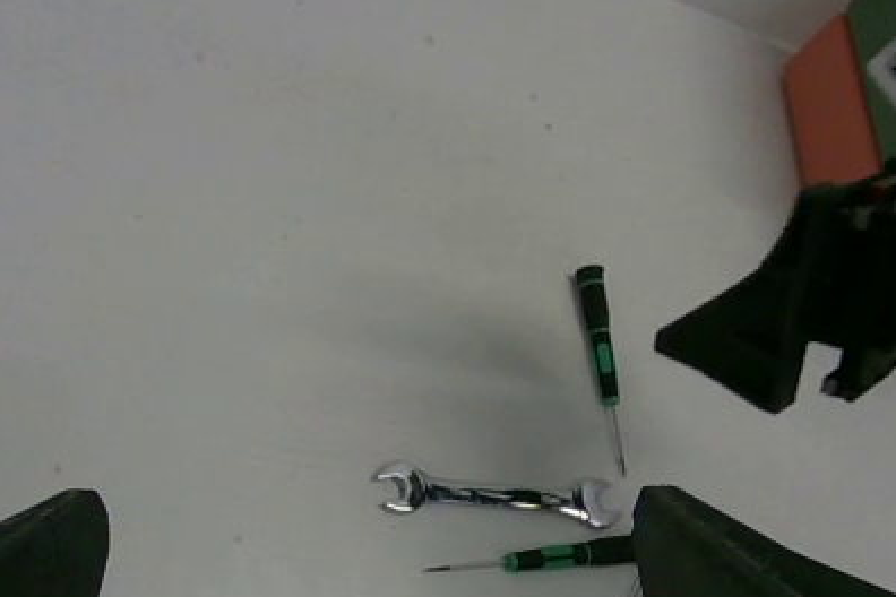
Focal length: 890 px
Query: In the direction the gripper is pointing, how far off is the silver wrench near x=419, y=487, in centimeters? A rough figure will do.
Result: 19 centimeters
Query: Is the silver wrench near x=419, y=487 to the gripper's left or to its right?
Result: right
